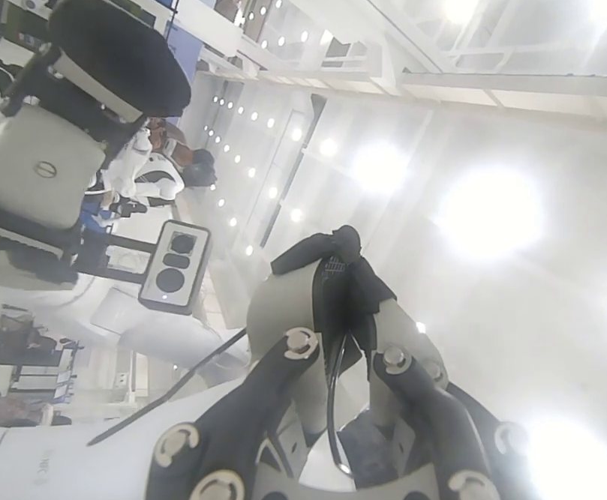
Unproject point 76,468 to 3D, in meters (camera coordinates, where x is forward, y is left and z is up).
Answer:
(0.383, 0.235, -0.235)

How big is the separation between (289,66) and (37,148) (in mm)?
7405

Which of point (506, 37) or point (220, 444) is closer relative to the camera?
point (220, 444)

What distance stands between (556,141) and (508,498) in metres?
4.658

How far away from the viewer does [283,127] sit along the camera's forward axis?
7379mm

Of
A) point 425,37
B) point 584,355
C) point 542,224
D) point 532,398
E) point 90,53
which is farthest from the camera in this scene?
point 425,37

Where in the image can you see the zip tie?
[330,406]

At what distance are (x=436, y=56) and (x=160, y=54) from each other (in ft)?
19.822

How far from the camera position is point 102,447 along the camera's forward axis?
41.1cm

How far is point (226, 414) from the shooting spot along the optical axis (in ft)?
0.259

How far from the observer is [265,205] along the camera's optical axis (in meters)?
7.163

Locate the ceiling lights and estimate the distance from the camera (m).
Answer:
(493, 208), 3.831 m

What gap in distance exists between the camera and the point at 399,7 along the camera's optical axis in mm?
5303

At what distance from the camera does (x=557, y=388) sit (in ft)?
9.671

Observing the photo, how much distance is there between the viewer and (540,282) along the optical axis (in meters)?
3.270

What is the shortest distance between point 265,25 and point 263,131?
6.276 ft

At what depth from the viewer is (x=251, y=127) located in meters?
7.760

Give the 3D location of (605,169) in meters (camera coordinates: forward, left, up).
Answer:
(3.077, -3.148, 0.839)

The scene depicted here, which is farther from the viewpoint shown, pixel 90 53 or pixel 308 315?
pixel 90 53
